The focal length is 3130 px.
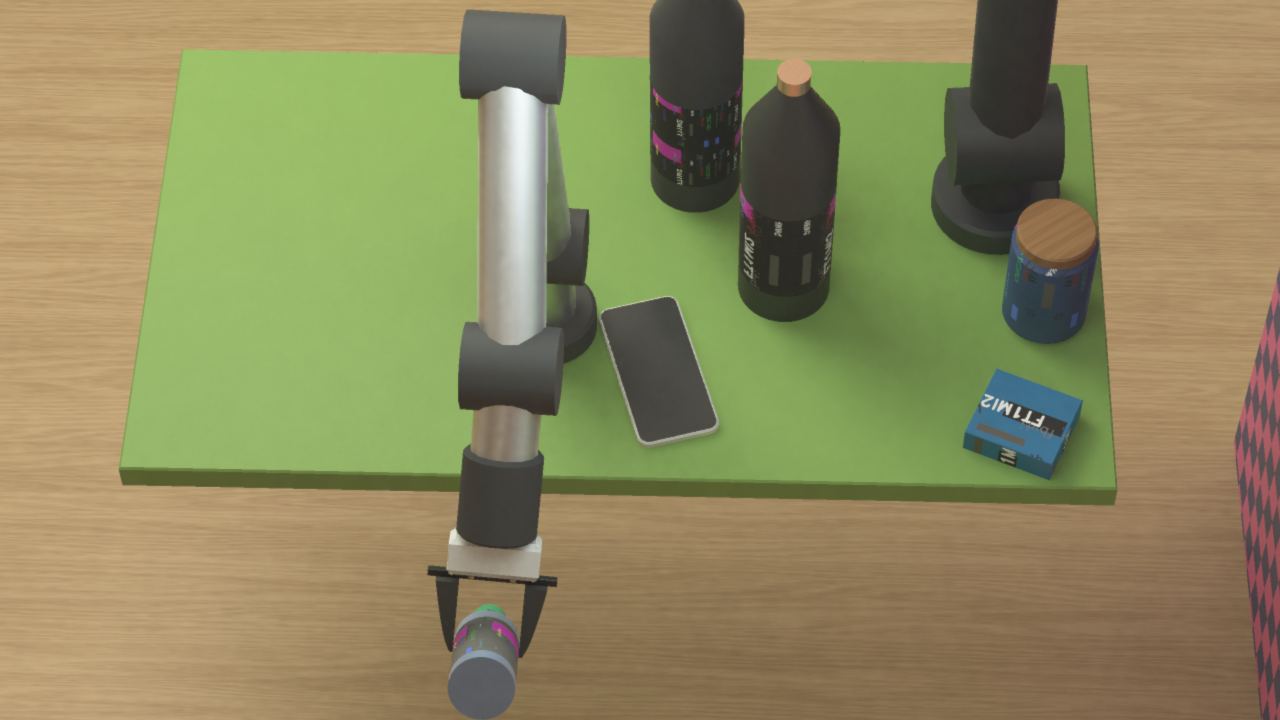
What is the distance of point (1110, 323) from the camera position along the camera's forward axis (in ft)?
12.517

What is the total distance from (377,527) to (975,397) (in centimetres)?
97.2

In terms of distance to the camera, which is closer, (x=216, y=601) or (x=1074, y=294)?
(x=1074, y=294)

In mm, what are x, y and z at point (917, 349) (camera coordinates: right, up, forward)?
(262, 10, 2952)

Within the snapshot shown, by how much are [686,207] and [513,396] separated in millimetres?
600

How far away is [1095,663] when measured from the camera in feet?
11.611

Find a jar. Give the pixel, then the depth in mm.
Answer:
(1050, 271), 2862 mm

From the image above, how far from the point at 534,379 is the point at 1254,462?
1.346 m

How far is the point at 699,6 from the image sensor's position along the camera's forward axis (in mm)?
2838

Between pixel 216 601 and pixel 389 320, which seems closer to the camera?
pixel 389 320

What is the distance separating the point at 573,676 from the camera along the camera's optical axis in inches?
139.12

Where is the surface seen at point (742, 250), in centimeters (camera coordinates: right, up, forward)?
(9.6, 10.2, 292.7)

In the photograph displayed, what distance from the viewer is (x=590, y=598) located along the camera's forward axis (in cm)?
359.3

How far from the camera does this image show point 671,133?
2.961m

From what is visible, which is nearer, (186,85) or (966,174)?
(966,174)

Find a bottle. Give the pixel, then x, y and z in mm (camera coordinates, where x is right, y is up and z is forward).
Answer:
(788, 198), at (134, 145, 2818)

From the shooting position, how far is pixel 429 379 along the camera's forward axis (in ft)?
9.630

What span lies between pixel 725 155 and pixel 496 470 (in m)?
0.596

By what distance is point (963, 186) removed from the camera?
3.005 m
